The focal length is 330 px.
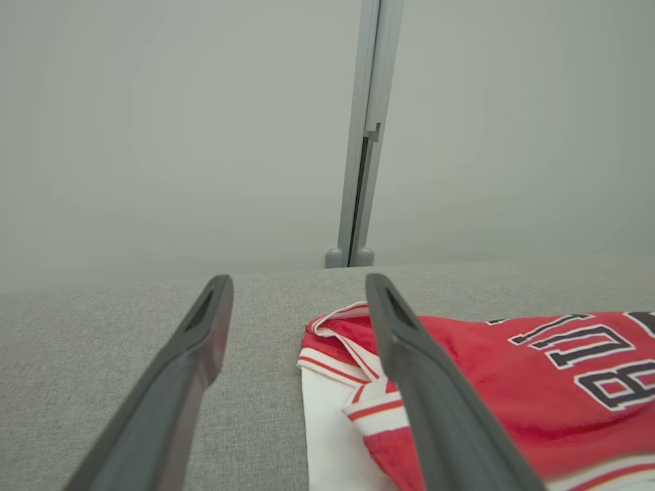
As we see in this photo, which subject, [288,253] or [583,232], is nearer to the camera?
[288,253]

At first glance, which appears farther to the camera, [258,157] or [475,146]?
[475,146]

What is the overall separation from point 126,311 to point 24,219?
460 millimetres

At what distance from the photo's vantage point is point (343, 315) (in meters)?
0.269

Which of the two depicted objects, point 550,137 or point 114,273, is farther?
point 550,137

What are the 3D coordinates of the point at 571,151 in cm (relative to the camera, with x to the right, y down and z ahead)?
(54.9, -21.1, 77.9)

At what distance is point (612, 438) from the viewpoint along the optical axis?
0.601 feet

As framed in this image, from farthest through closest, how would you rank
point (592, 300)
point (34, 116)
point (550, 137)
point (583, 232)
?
point (583, 232), point (550, 137), point (34, 116), point (592, 300)

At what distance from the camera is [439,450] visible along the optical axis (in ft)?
0.200

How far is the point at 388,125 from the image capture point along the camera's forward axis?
2.169ft

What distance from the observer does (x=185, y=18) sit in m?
0.514

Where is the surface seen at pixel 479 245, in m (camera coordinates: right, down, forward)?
(0.369, 0.000, 0.832)

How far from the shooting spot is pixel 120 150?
22.15 inches

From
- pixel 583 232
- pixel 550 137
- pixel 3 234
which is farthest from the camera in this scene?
pixel 583 232

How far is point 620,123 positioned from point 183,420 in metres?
1.041

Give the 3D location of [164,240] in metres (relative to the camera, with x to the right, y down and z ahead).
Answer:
(-0.324, -0.010, 0.646)

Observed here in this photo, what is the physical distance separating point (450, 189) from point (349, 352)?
0.597 meters

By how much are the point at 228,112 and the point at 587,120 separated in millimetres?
760

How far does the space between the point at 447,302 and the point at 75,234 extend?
2.151ft

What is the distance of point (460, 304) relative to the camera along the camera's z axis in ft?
1.140

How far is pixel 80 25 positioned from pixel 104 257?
39.4cm

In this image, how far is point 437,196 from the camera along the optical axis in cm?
75.0

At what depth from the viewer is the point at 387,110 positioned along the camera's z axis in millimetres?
649
